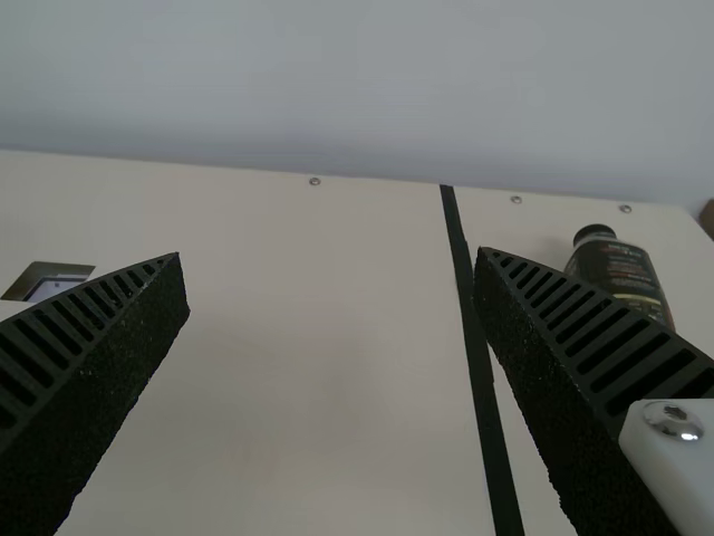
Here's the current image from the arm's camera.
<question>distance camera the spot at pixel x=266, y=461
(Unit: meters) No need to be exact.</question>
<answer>About 0.29 meters.</answer>
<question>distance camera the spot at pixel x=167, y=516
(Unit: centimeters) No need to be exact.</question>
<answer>About 27 centimeters.</answer>
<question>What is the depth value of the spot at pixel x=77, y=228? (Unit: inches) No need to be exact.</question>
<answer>About 18 inches.</answer>
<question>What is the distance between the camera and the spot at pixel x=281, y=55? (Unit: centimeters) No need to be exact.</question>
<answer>About 52 centimeters.</answer>
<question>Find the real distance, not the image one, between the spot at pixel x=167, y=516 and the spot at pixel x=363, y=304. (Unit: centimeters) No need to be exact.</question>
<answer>About 22 centimeters.</answer>
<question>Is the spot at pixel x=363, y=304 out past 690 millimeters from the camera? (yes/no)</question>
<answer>No.</answer>
